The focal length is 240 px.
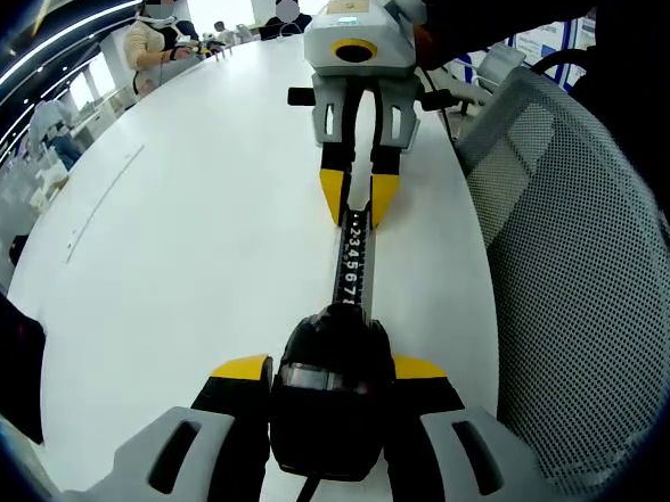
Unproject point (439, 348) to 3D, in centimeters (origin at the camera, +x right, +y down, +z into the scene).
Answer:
(7.6, 7.2, 15.5)

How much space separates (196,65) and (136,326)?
1489 millimetres

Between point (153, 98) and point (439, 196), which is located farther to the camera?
point (153, 98)

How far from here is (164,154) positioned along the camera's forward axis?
1.060 ft

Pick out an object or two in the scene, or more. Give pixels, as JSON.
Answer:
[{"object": "mesh chair", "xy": [580, 255]}]

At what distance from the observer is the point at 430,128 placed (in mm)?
308

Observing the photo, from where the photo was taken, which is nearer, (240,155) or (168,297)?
(168,297)

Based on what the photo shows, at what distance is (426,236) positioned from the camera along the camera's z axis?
20.6 centimetres

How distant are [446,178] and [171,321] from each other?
1.037 feet

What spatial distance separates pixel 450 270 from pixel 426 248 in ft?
0.09

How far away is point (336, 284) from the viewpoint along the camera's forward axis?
7.10 inches

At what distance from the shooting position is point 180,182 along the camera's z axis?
26.9 centimetres

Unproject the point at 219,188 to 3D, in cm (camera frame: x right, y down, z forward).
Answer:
(-13.6, -7.3, 25.4)

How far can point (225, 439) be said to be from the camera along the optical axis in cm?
4.6

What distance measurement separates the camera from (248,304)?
0.585 ft

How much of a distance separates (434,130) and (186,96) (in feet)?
2.29

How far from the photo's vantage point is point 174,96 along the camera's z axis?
55.3 cm

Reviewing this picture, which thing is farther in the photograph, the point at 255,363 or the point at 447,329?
the point at 447,329
